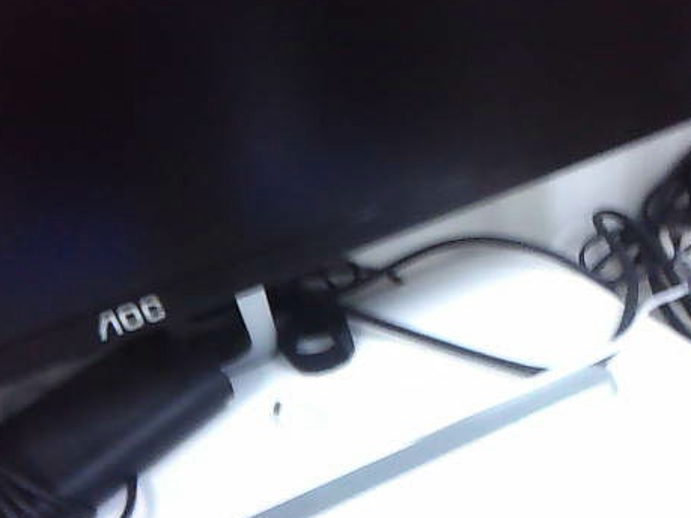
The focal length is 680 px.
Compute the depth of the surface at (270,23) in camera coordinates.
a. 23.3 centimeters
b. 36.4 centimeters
a.
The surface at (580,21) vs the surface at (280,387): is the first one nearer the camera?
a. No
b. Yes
b.
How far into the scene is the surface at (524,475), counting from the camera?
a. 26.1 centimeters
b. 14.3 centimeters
a.
